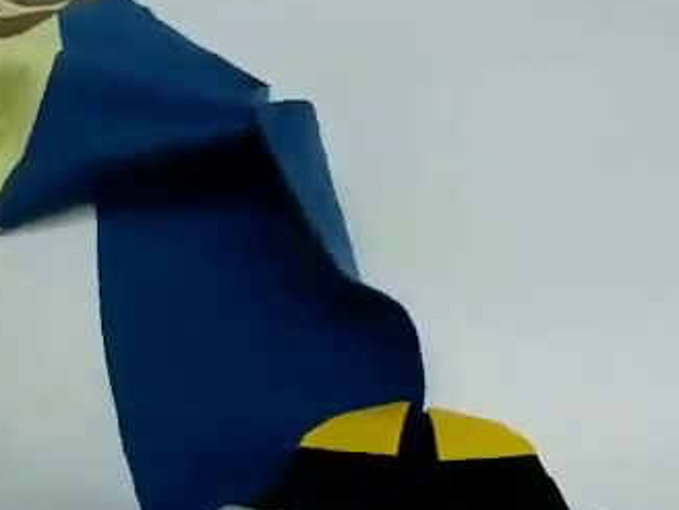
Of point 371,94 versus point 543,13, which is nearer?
point 371,94

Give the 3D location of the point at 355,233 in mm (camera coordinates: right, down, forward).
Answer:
(6, -8, 160)

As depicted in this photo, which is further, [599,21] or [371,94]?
[599,21]

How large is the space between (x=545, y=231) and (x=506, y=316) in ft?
0.14

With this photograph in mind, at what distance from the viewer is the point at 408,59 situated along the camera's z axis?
0.21 m

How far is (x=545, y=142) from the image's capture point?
18.9 centimetres

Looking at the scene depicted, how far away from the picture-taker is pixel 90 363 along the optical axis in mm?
129

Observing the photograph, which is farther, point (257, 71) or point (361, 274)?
point (257, 71)

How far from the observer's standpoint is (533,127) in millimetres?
193

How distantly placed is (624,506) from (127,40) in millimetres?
308

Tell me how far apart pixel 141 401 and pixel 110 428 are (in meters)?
0.02

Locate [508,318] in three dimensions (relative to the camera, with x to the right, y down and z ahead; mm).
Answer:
(59, 23, 146)

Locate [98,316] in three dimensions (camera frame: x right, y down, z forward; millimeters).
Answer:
(-86, 23, 137)

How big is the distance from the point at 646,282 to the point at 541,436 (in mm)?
86

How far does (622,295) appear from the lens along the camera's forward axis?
0.496 feet

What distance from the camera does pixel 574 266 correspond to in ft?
0.52

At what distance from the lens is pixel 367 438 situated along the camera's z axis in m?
0.09

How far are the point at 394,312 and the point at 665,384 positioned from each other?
0.381 feet

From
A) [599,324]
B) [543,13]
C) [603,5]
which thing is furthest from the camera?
[603,5]

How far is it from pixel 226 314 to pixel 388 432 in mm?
61

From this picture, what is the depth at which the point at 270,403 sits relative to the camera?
119 mm

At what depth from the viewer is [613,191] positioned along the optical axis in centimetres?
17.8

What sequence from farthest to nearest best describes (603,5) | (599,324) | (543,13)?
(603,5)
(543,13)
(599,324)
